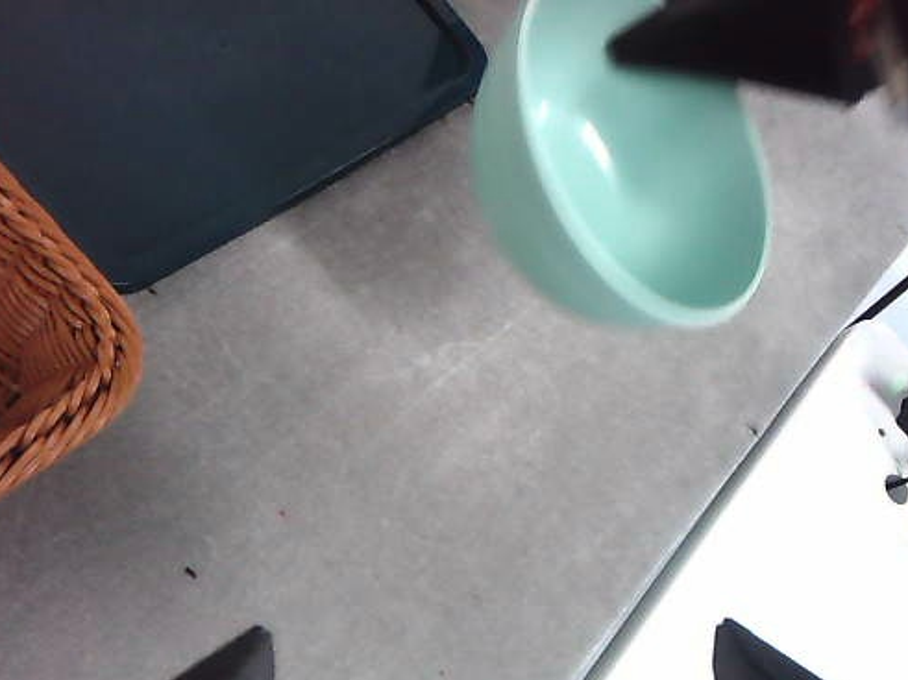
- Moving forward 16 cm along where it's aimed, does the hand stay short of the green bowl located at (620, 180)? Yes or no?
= yes
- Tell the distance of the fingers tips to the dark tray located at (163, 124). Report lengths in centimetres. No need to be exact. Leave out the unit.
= 35
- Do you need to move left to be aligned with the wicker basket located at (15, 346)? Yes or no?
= yes
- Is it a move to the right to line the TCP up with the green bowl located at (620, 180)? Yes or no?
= yes
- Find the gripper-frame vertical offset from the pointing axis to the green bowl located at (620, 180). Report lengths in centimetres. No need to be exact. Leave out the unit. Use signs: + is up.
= 5
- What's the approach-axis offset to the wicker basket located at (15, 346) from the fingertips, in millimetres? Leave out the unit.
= 197
